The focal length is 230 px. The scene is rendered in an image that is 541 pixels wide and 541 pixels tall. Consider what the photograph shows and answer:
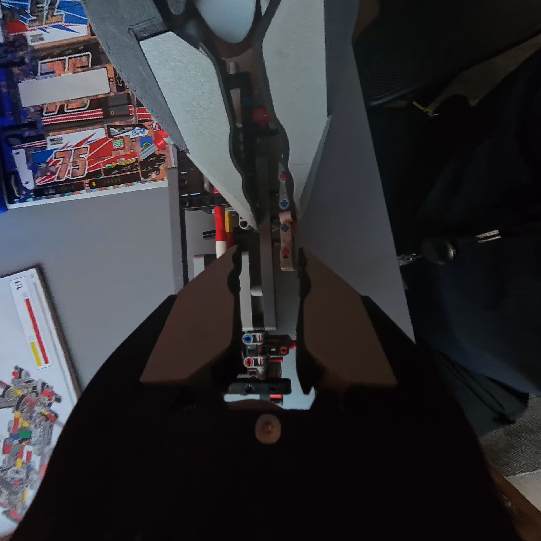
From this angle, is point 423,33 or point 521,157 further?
point 423,33

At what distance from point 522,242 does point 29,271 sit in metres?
0.42

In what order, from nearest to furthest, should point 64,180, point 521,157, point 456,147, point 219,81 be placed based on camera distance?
point 219,81
point 521,157
point 64,180
point 456,147

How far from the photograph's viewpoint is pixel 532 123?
16.8 centimetres

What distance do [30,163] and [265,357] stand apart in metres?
0.27

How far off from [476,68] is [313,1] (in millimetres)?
607

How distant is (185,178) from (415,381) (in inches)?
6.68

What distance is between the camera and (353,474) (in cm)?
4.3

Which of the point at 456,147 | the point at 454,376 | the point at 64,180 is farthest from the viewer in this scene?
the point at 454,376

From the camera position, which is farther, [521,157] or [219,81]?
[521,157]

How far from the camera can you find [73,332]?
0.22m

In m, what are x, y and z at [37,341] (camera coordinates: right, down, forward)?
(-0.219, 0.067, 0.213)

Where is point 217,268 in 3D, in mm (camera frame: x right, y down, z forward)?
(-26, -1, 110)

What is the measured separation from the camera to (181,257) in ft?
0.53

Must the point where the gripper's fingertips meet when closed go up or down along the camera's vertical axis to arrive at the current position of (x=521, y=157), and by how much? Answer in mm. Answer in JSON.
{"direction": "up", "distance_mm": 70}

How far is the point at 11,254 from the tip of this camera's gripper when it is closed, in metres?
0.25

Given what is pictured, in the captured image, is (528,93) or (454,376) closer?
(528,93)

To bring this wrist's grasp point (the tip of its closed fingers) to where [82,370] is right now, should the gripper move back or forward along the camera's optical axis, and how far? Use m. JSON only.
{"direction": "forward", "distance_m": 0.065}

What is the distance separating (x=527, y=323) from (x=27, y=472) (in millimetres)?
465

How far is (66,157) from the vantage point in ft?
0.68

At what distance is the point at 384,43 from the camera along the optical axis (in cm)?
22.3

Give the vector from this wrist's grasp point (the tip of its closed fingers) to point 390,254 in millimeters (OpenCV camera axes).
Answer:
(109, 0, 53)

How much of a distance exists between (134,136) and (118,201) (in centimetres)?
6.0

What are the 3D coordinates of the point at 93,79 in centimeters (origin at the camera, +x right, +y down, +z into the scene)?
(-15.9, -17.1, 20.4)

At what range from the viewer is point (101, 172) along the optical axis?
8.18 inches

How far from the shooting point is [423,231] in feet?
0.81

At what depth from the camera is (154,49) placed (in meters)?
0.09
